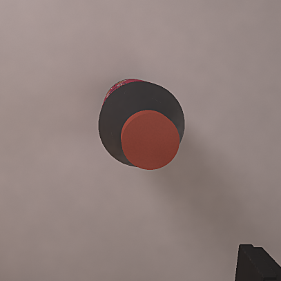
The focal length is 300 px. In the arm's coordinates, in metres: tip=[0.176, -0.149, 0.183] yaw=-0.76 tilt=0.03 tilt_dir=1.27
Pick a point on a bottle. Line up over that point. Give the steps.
Bottle: at (144, 127)
Going straight down, the gripper lands at: (109, 141)
Offset right in the picture ≈ 0.019 m
Offset up in the picture ≈ 0.044 m
Picture right, in the arm's axes = (cos(yaw), sin(yaw)) = (cos(-0.76), sin(-0.76)) = (0.725, -0.689)
Picture up, in the arm's axes = (-sin(yaw), cos(yaw)) = (0.689, 0.725)
Move = offset right · picture right + offset up · picture up = 0.019 · (0.725, -0.689) + 0.044 · (0.689, 0.725) = (0.044, 0.019) m
Target = tip + move = (0.176, -0.149) + (0.044, 0.019) = (0.220, -0.130) m
Length of the move = √(0.044² + 0.019²) = 0.048 m
Lined up to begin with (within 0.02 m)? 0.048 ≥ 0.02, so no
